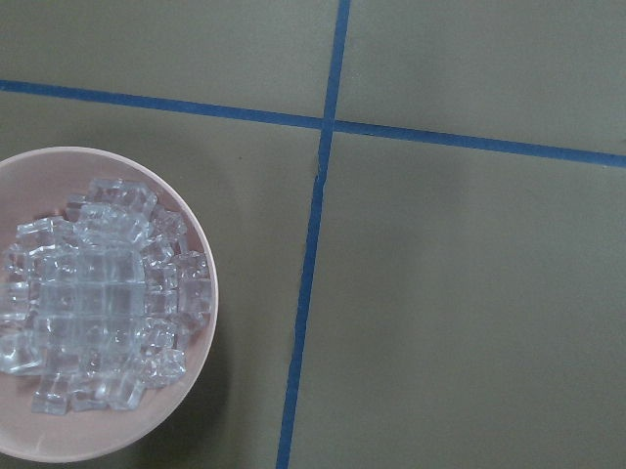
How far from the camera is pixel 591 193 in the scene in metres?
0.389

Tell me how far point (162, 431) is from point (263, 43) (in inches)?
13.60

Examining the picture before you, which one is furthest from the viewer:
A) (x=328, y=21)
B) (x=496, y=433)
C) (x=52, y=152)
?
(x=328, y=21)

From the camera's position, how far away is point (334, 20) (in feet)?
1.319

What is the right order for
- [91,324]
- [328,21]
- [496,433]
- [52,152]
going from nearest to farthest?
1. [52,152]
2. [91,324]
3. [496,433]
4. [328,21]

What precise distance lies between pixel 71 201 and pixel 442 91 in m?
0.320

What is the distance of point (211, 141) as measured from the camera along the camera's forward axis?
396mm

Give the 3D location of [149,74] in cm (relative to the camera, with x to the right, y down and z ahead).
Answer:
(-14.6, -14.0, 40.1)

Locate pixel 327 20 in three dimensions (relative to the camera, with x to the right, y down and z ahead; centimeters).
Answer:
(1.2, -19.0, 40.2)

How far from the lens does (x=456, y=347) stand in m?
0.382

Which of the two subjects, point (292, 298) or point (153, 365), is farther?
point (292, 298)

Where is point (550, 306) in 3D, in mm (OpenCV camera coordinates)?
(200, 62, 383)

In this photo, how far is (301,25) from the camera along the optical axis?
15.83 inches

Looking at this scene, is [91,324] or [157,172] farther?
[157,172]

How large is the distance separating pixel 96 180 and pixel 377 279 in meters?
0.234

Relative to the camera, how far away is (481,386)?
379mm

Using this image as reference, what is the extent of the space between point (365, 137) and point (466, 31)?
131 millimetres

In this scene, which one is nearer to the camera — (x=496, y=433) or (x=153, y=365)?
(x=153, y=365)

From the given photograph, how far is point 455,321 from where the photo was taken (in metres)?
0.383

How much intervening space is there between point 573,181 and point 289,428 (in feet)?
1.057

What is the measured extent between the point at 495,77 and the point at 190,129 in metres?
0.272

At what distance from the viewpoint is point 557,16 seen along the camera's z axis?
0.400 meters

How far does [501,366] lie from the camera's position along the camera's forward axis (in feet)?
1.247
